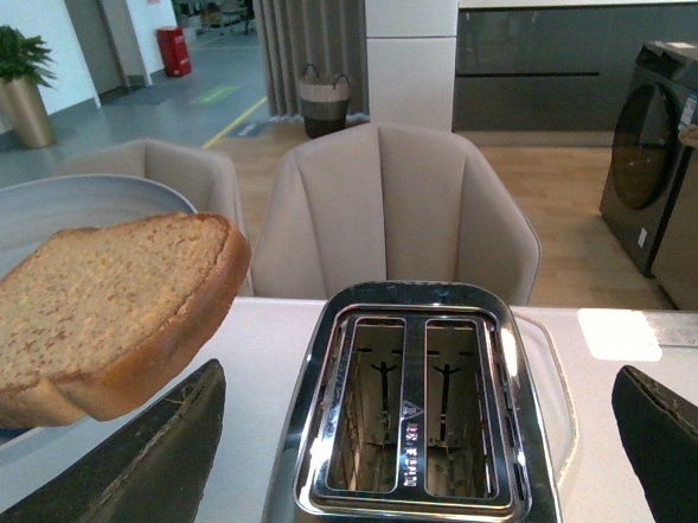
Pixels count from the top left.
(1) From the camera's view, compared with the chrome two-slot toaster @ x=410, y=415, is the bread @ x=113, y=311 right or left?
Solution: left
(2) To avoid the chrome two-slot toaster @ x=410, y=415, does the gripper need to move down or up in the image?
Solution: up
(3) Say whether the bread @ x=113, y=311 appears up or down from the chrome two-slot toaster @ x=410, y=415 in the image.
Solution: up
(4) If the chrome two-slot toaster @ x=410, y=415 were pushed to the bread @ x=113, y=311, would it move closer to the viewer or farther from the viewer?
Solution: closer
